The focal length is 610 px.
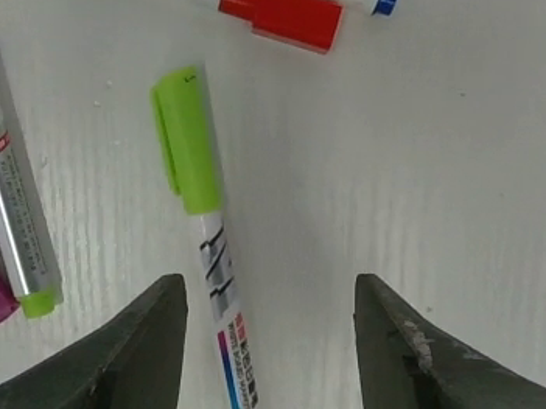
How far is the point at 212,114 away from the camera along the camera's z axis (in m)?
0.181

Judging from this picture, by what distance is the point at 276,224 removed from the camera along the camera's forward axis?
0.186 meters

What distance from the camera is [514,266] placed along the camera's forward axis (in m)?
0.191

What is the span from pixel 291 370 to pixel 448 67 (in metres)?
0.105

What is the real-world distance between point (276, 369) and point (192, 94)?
3.49 inches

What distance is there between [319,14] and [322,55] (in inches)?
0.54

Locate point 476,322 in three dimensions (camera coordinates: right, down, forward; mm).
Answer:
(65, 38, 193)

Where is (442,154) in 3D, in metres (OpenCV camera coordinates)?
(0.052, -0.015, 0.186)

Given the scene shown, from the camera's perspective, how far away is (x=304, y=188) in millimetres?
185

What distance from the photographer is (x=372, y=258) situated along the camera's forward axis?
7.43 inches

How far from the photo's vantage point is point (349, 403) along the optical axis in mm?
193

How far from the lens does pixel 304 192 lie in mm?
185

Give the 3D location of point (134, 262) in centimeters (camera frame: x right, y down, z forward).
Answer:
(-4.2, 1.8, 18.5)

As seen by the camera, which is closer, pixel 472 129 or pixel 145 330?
pixel 145 330

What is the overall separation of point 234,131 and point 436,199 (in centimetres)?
6.6

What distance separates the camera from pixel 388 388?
10.5 cm

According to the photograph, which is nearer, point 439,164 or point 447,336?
point 447,336

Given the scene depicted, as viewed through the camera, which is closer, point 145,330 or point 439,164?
point 145,330

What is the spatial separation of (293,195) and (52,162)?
0.238ft

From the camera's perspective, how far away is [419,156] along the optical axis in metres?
0.186

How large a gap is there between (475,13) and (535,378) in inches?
4.64
